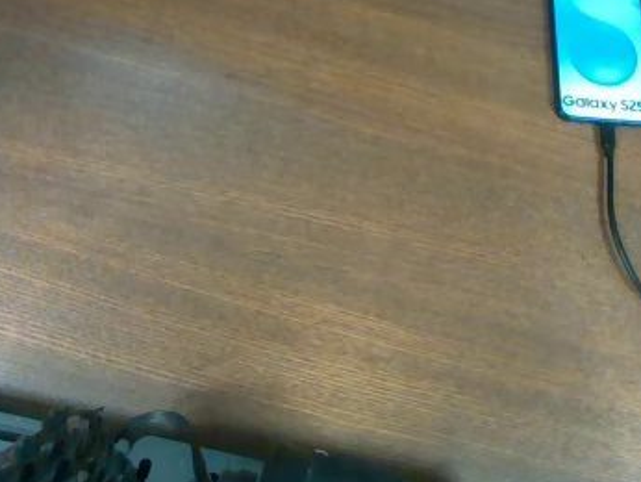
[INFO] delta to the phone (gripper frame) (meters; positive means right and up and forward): [0.15, 0.02, 0.42]
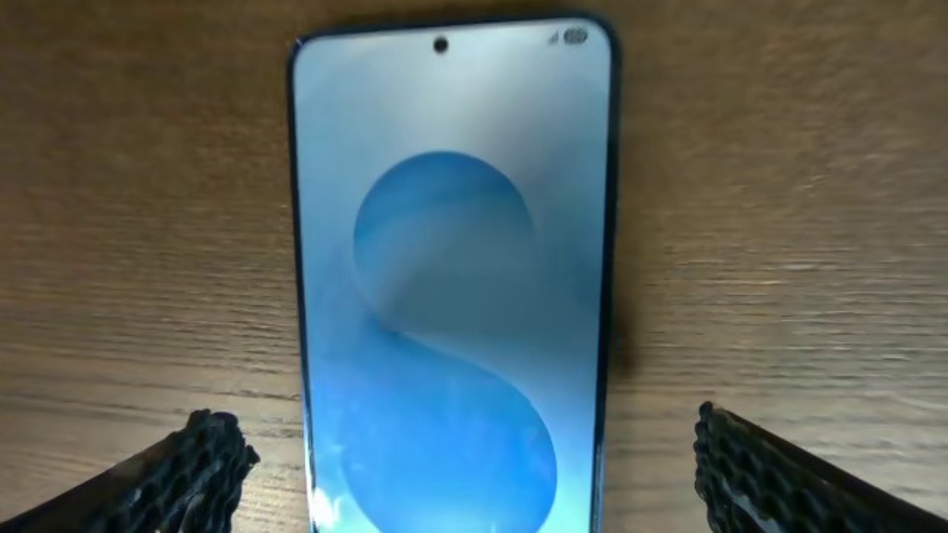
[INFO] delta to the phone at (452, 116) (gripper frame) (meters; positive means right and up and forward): [0.00, 0.06, 0.04]
